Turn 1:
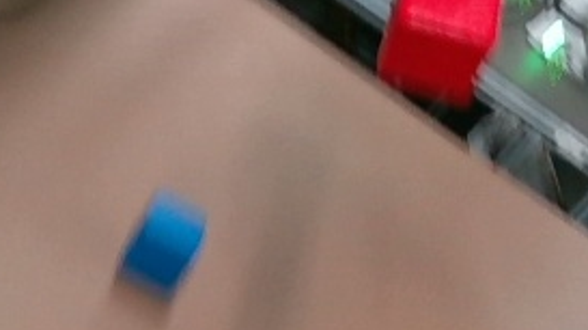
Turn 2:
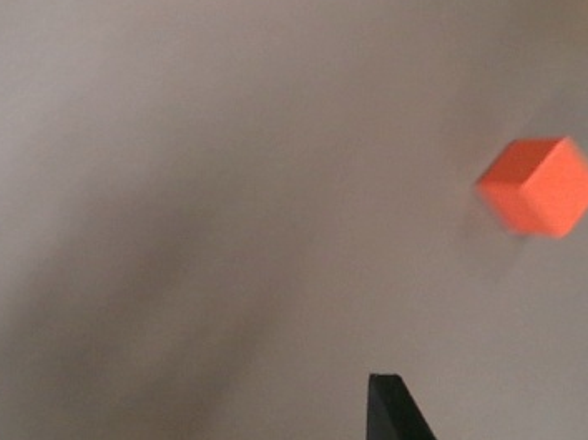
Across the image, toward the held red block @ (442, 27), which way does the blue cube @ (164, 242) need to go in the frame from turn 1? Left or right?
Right

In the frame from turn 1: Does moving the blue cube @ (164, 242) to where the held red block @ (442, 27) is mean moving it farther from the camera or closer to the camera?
Closer

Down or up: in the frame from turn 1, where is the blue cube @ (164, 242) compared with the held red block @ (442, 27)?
Down

